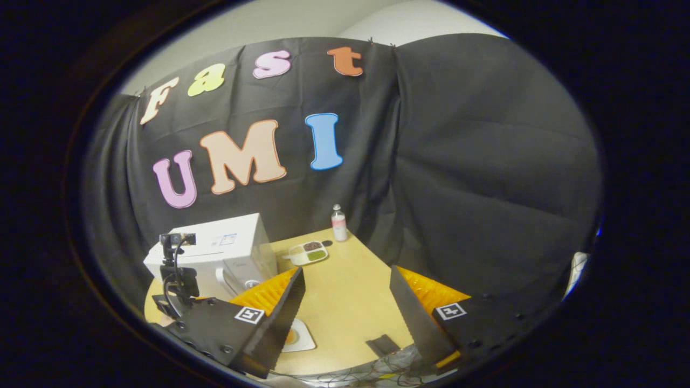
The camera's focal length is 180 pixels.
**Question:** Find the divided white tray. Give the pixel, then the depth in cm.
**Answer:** <308, 252>, 68.7 centimetres

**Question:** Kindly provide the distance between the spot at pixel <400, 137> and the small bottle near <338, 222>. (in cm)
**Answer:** about 59.1 centimetres

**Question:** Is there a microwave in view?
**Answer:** yes

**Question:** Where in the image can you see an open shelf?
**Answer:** not in this picture

